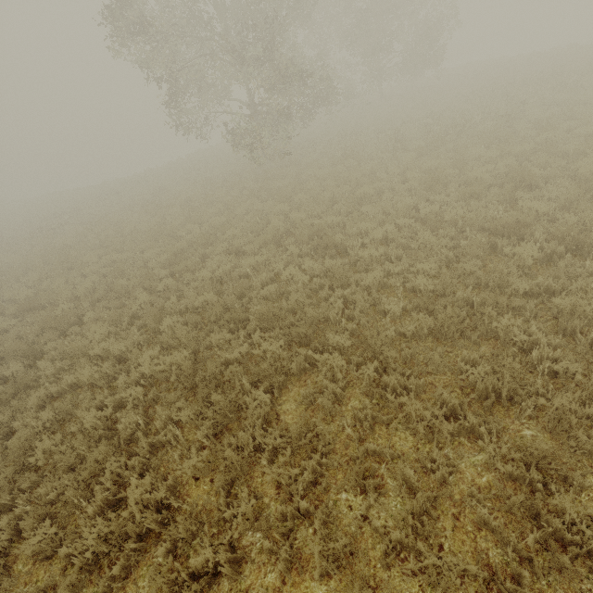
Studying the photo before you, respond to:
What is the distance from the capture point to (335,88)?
17.8 m

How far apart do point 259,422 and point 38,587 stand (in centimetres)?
350

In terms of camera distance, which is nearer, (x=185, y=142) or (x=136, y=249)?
(x=136, y=249)

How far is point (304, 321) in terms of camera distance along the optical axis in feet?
20.4

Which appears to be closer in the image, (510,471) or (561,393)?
(510,471)

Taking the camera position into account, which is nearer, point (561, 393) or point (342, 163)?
point (561, 393)

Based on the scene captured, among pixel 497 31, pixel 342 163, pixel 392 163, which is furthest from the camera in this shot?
pixel 497 31

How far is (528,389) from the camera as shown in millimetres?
4020

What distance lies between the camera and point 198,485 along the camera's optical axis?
439 cm

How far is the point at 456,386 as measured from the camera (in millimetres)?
4547

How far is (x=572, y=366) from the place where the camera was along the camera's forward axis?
3.96m

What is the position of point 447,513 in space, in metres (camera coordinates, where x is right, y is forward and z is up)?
(1.72, 3.39, -2.49)

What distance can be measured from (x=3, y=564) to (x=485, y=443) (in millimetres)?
6579

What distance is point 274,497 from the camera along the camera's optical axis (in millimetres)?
4004

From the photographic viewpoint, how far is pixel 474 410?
4.16 metres

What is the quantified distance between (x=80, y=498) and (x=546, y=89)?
72.9 ft

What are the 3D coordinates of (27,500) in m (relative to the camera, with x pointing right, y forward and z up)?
(-4.32, 4.76, -3.28)

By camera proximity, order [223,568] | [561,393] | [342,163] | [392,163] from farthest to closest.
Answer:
1. [342,163]
2. [392,163]
3. [561,393]
4. [223,568]

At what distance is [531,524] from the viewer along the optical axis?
9.37ft

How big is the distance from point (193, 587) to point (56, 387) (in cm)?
580
